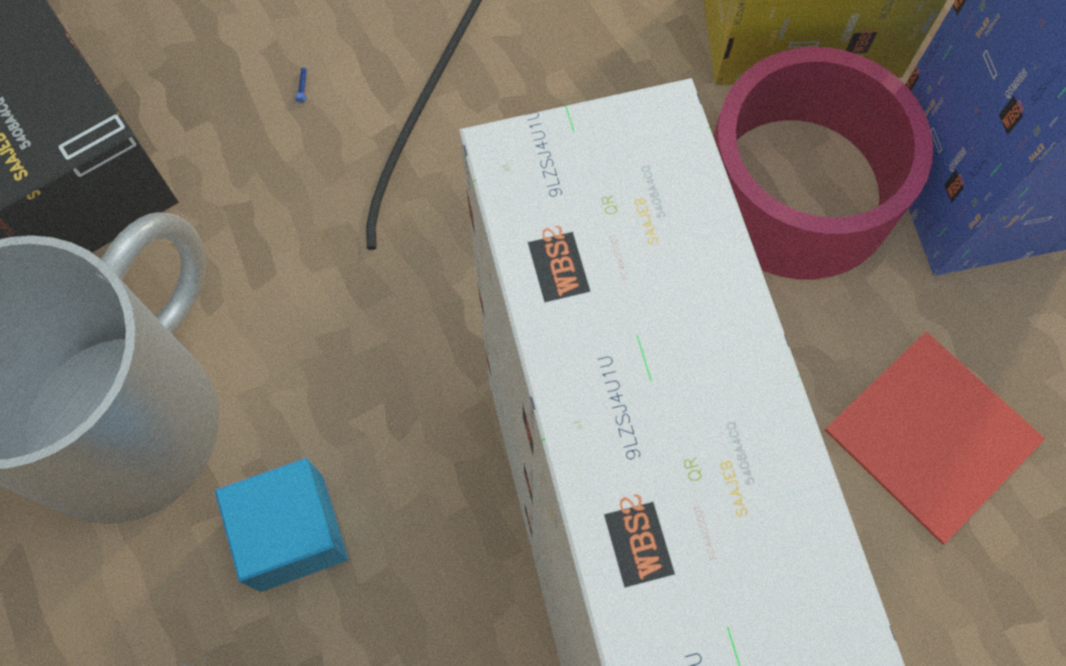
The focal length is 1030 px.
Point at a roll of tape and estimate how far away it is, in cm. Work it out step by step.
Pixel: (848, 111)
Endpoints: (791, 49), (867, 258)
Size in the image = sqrt((867 - 791)**2 + (258 - 49)**2) = 222 px
Actual size ~ 9.8 cm
Depth = focal length * actual size / size in the image = 1030 * 9.8 / 222 = 45.5 cm
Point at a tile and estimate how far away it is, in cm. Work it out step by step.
Pixel: (934, 437)
Endpoints: (877, 378), (993, 491)
Size in the image = sqrt((993 - 877)**2 + (491 - 378)**2) = 162 px
Actual size ~ 6.6 cm
Depth = focal length * actual size / size in the image = 1030 * 6.6 / 162 = 42.0 cm
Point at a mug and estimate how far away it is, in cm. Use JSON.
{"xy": [81, 365], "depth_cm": 45.0}
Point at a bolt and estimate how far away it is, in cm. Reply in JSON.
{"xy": [301, 94], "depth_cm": 49.7}
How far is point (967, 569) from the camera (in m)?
0.425
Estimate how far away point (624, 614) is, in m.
0.213
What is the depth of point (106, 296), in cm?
40.5
